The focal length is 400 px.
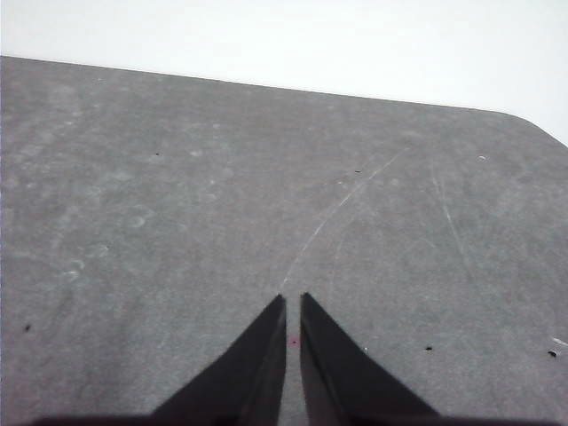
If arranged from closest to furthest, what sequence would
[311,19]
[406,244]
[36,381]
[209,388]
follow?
[209,388] < [36,381] < [406,244] < [311,19]

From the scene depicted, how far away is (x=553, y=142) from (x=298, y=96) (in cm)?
42.3

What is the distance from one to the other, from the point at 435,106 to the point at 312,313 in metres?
0.702

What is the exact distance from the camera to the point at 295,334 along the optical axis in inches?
10.27

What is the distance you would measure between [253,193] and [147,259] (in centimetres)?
13.1

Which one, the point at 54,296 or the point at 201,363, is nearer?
the point at 201,363

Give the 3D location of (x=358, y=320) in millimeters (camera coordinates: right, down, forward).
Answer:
(47, 76, 278)

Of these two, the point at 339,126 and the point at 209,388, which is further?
the point at 339,126

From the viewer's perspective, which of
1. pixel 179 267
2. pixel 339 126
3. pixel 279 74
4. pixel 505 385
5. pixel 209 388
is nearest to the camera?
pixel 209 388

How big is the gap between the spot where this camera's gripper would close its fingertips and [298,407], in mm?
124

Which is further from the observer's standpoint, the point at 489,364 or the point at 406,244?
the point at 406,244

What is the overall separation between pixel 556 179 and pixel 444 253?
11.17 inches

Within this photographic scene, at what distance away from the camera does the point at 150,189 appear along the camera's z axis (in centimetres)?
37.5

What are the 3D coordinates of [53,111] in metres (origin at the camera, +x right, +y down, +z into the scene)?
(-0.285, -0.121, 0.483)

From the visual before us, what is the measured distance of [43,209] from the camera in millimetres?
327

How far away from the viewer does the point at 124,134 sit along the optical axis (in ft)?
1.512

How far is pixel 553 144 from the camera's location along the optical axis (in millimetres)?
647

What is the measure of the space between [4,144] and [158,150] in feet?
0.484

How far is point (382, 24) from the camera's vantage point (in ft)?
2.075

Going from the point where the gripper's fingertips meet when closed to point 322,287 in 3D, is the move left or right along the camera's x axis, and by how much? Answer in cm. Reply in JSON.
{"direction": "right", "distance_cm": 2.3}

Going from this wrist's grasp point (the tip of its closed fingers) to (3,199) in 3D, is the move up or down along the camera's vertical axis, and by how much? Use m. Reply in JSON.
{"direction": "up", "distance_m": 0.040}

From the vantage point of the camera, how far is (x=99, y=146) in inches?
16.86

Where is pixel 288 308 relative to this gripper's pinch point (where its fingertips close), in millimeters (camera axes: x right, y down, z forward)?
(-3, 38, 156)

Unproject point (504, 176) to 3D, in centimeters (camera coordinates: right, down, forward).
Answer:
(27.4, -4.6, 51.6)

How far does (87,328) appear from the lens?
24.1 cm

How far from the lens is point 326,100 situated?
667mm

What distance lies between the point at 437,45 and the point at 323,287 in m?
0.530
